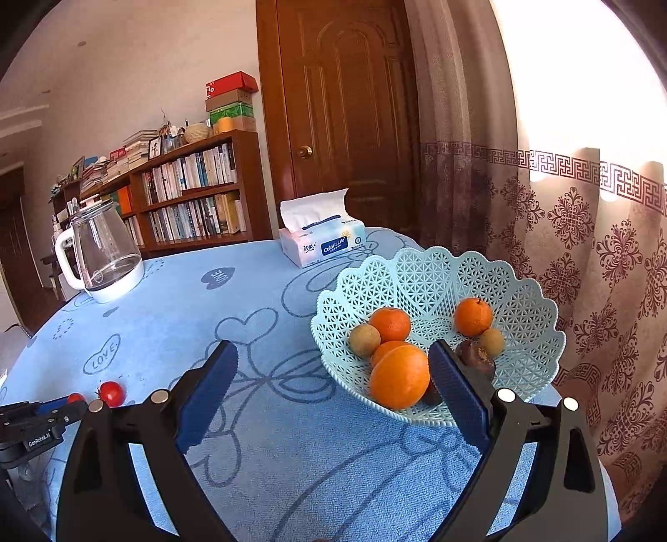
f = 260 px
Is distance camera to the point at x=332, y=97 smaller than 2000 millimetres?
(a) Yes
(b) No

(a) Yes

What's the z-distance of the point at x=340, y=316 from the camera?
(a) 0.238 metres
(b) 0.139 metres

(a) 0.238 metres

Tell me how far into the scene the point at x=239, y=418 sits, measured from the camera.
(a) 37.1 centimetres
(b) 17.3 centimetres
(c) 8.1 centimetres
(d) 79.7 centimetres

(b) 17.3 centimetres

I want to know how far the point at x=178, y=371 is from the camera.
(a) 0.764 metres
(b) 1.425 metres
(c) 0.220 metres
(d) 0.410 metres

(c) 0.220 metres

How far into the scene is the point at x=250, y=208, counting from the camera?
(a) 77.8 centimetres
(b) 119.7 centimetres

(b) 119.7 centimetres

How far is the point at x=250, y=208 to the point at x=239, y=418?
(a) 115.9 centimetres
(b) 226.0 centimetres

(a) 115.9 centimetres

